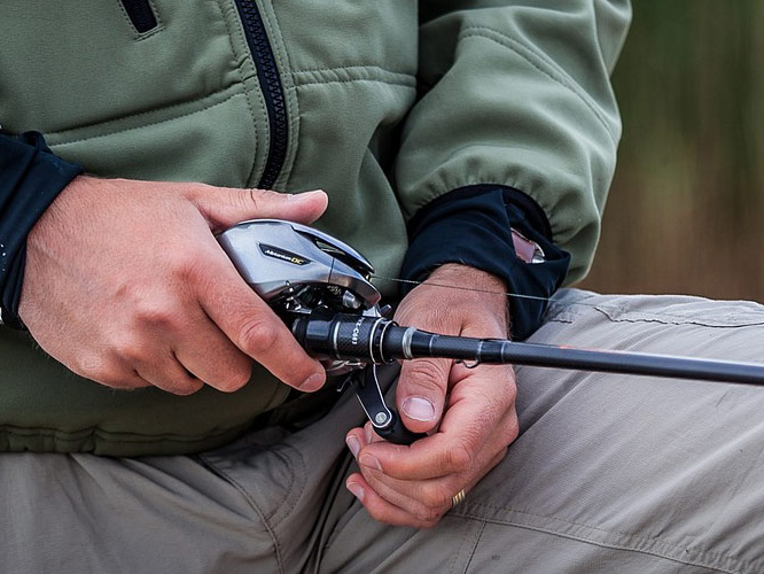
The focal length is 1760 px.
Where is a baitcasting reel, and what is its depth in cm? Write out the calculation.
Position in the image: (318, 295)
Endpoints: (257, 219), (419, 436)
Span in pixels = √((419 − 257)² + (436 − 219)²) = 271 px
Actual span ≈ 11.5 cm
Distance from the camera = focal length × actual span / span in pixels = 1760 × 11.5 / 271 = 74.7 cm
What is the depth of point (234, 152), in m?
0.842
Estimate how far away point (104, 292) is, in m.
0.736
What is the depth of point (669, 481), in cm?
78.0
